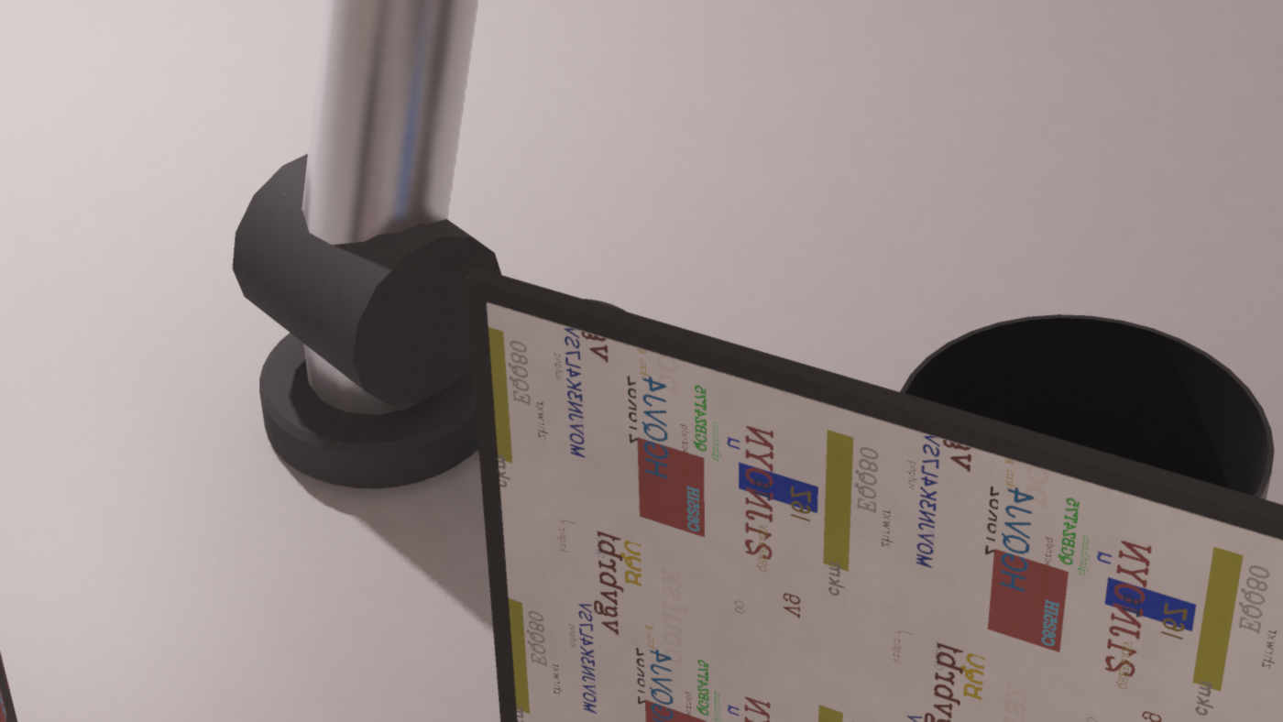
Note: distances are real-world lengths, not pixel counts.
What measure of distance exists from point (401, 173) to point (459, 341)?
117mm

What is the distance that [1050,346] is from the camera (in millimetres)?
1503

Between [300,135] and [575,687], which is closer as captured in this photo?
[575,687]

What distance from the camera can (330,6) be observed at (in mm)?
1449

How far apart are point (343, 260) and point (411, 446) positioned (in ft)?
0.405

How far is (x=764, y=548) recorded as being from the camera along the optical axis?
1.012 m

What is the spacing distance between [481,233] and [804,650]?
76.5cm

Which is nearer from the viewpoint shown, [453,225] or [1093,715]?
[1093,715]

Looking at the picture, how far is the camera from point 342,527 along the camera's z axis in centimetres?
154.0

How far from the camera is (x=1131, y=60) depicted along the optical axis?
1898 mm

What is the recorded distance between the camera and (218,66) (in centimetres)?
191.7

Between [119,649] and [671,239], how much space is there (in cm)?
47.6

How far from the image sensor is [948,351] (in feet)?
4.838

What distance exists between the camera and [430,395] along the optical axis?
5.072 ft

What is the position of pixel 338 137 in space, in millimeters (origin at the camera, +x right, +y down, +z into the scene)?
(-166, -122, 1469)

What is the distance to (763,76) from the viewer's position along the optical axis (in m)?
1.892

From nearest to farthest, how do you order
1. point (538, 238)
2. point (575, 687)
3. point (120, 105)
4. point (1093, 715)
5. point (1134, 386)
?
point (1093, 715) < point (575, 687) < point (1134, 386) < point (538, 238) < point (120, 105)

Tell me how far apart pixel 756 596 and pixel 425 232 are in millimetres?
516

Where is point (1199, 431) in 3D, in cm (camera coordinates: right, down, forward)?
(31.0, 3.9, 149.1)

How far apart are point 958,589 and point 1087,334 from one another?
545mm

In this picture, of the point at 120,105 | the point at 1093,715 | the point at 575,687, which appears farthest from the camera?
the point at 120,105

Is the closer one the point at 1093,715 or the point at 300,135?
the point at 1093,715

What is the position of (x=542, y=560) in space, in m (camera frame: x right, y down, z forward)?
(-0.040, 0.080, 1.076)
